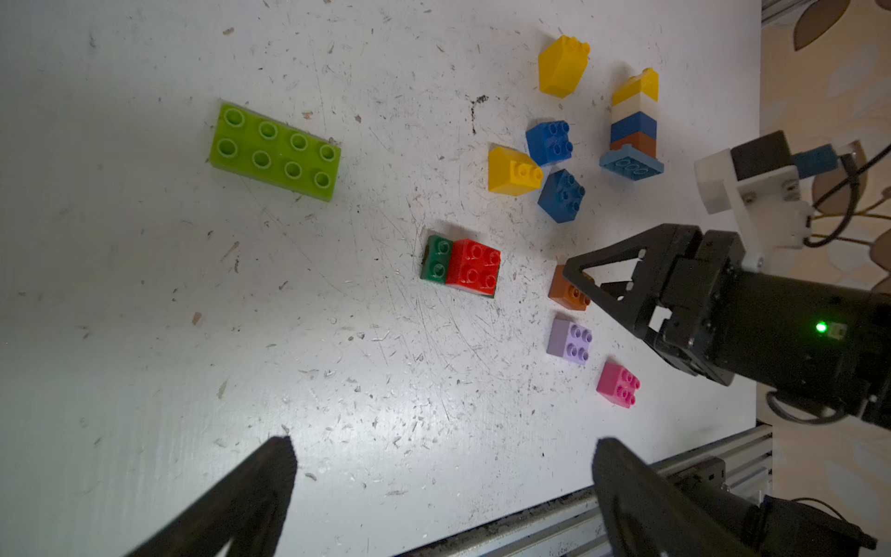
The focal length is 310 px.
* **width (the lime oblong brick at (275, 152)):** 3.4 cm
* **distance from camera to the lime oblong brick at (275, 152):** 17.5 cm
